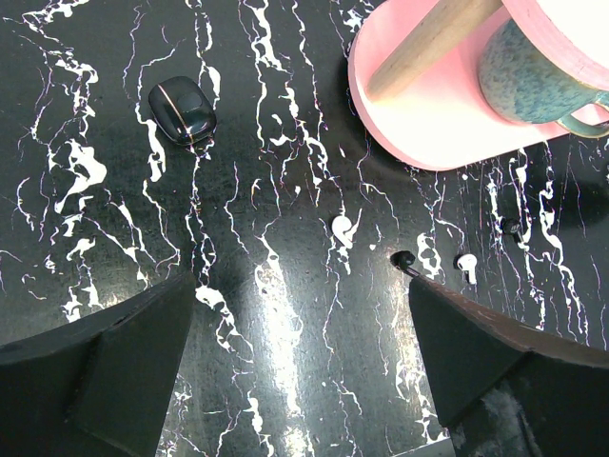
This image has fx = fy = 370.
distance camera the point at (177, 302)
Give it in centimetres. Round it. 13
Could you estimate how far the point at (411, 246) is from the camera? Give it in centimetres. Round it. 37
Let me know the depth of the point at (505, 208). Give it in centimetres. Round it. 41
So how far is the point at (505, 208) from the point at (467, 190)? Give it in centimetres. Round it. 5
Which is the more distant of the point at (402, 265) and the point at (563, 129)? point at (563, 129)
Depth to the point at (445, 186), please. Give it in centimetres. Round it. 39
